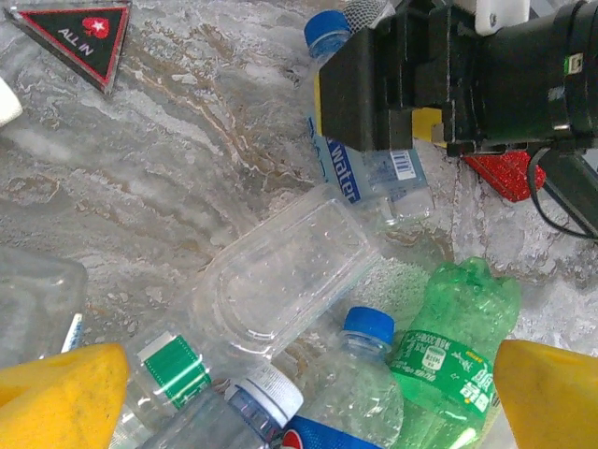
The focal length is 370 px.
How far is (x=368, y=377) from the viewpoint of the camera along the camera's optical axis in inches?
7.88

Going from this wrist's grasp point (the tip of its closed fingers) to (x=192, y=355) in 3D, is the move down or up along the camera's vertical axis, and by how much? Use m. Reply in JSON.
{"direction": "down", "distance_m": 0.023}

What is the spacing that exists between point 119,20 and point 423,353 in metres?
0.280

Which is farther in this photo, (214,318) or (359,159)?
(359,159)

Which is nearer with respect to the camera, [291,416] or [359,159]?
[291,416]

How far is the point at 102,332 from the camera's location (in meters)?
0.191

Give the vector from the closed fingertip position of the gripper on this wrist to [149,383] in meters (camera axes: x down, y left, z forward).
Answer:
(0.031, 0.066, 0.059)

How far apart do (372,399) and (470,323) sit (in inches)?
3.33

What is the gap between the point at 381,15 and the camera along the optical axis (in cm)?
26.9

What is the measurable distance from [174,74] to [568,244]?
1.347 ft

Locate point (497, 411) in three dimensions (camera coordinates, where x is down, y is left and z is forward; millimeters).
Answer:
(139, -145, 271)

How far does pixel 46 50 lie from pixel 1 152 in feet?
0.227

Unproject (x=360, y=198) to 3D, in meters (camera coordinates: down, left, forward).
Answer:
(-0.015, -0.033, 0.216)

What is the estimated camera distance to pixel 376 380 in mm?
202

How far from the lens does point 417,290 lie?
0.285m

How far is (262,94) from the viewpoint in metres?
0.270

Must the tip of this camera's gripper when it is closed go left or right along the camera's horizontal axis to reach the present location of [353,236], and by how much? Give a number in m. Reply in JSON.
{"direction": "right", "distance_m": 0.026}

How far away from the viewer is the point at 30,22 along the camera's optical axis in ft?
0.679

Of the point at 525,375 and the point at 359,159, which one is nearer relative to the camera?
the point at 525,375

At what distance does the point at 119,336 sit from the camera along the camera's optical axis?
0.194 metres

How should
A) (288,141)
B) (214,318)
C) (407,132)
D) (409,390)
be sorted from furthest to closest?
(288,141) → (409,390) → (407,132) → (214,318)

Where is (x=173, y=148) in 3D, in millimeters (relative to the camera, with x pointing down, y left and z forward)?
(-49, 82, 231)

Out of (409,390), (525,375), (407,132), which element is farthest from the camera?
(409,390)

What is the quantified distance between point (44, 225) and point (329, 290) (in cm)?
15.4

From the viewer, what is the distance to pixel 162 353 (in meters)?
0.158

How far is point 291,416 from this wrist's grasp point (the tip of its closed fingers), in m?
0.108

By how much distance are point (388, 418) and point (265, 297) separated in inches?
3.68
